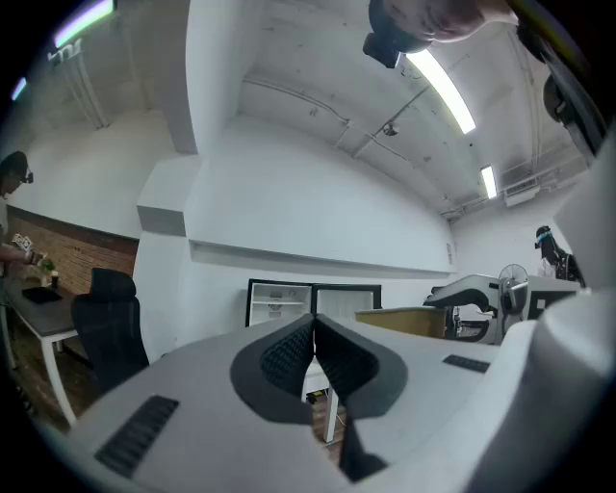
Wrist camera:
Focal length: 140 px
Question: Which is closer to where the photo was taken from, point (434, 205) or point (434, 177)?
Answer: point (434, 177)

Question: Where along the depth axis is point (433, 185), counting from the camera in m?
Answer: 2.39 m

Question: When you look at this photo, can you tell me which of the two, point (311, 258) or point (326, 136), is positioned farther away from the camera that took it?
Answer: point (326, 136)

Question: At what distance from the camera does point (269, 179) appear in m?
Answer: 1.33 m

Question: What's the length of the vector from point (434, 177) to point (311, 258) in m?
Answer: 3.21 m

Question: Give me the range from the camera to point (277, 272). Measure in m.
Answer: 1.33 m

